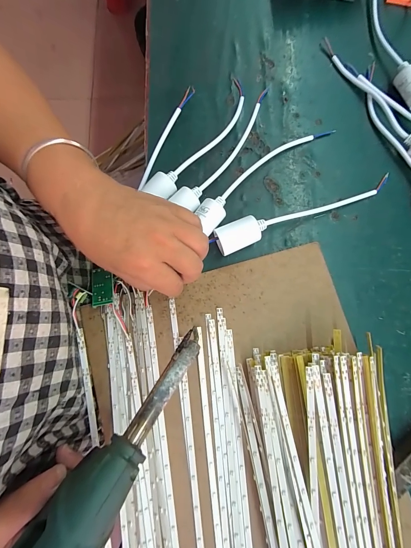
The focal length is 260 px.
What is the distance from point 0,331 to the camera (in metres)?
0.16

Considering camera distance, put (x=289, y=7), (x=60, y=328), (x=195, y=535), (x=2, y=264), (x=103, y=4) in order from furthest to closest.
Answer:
(x=103, y=4), (x=289, y=7), (x=195, y=535), (x=60, y=328), (x=2, y=264)

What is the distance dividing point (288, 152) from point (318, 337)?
209 mm

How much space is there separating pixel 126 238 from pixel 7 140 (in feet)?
0.47

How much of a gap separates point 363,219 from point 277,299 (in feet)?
0.44

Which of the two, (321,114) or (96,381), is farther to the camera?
(321,114)

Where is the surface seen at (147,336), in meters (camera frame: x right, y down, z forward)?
(-0.059, 0.063, 0.264)

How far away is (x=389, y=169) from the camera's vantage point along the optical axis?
29.6 cm

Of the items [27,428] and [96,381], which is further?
[96,381]

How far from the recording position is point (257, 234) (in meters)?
0.27

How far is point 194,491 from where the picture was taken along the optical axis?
0.24 metres

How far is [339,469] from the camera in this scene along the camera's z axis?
0.21 meters

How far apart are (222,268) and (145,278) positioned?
0.312 feet

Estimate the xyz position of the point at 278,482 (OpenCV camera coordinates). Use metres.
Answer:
(0.063, 0.181, 0.226)

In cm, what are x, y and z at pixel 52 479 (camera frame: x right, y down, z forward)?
(-10.8, 14.5, 18.3)

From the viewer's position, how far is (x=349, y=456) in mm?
212

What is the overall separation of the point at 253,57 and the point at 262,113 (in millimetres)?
80

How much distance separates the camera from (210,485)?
0.795ft

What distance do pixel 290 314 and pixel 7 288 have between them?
0.24 m

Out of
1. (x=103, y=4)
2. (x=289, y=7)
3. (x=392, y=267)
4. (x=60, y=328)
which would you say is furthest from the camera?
(x=103, y=4)

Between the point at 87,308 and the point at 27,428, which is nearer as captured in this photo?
the point at 27,428

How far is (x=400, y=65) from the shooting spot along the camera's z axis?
30.0cm

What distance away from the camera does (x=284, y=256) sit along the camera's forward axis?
0.28 meters
